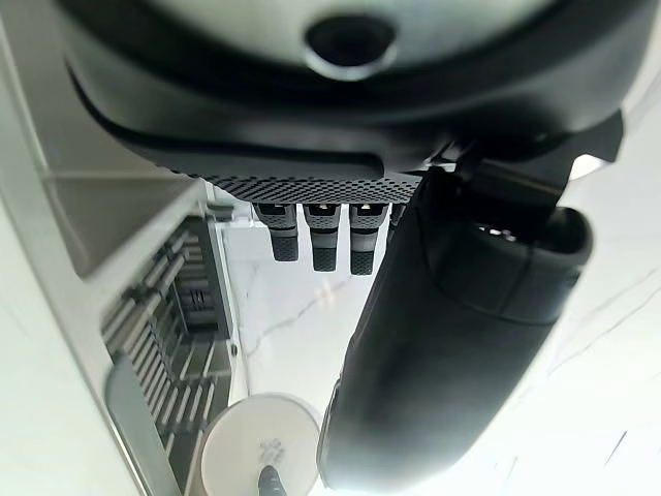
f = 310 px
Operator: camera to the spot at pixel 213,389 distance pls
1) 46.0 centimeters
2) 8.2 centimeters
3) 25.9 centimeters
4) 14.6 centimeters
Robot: 1)
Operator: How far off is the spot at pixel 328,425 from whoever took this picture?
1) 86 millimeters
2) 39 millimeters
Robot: 1)
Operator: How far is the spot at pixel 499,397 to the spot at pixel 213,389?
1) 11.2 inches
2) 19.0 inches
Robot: 2)
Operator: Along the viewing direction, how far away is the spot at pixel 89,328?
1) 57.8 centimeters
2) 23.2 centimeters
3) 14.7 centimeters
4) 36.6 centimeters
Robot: 3)
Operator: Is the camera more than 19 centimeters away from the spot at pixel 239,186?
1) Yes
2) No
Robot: 2)
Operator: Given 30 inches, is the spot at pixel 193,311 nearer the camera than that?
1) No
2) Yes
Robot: 2)
